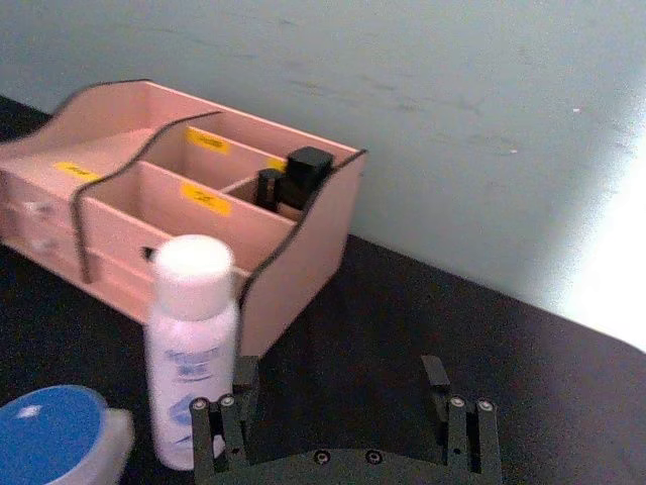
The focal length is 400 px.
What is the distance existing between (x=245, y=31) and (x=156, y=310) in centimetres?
40.5

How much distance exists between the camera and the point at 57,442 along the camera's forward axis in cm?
18.6

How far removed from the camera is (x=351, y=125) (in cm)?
46.8

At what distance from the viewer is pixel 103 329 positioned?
0.315 m

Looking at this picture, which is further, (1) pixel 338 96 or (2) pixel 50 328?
(1) pixel 338 96

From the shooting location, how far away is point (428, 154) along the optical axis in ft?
1.458

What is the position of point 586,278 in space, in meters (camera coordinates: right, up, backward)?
(0.289, -0.039, -0.427)

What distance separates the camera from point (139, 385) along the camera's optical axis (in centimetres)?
27.9

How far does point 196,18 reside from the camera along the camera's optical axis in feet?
1.617

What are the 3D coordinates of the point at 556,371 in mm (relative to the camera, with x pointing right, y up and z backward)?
(221, -120, -368)

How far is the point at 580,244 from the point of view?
0.416 m

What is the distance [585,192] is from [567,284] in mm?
106

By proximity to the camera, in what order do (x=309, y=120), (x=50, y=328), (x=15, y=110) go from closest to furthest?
1. (x=50, y=328)
2. (x=309, y=120)
3. (x=15, y=110)

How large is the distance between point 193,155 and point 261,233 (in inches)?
5.39

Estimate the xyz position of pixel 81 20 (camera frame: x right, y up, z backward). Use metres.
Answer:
(-0.347, 0.322, -0.571)

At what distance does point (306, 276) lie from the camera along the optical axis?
0.346 meters

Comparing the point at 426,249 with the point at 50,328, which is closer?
the point at 50,328

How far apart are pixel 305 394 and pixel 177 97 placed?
0.342m

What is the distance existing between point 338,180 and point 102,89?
274 millimetres

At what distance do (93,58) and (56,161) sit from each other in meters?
0.321

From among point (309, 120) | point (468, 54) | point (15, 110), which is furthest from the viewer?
point (15, 110)

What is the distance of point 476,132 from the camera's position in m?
0.413

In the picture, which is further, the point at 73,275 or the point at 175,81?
the point at 175,81
